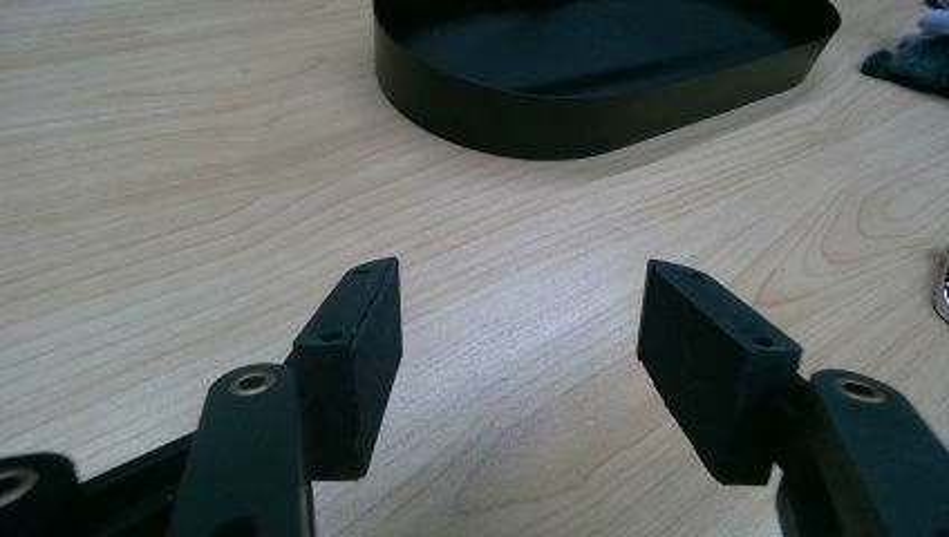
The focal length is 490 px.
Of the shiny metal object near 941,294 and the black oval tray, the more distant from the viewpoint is the black oval tray.
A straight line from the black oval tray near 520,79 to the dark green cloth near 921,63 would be 26 centimetres long.
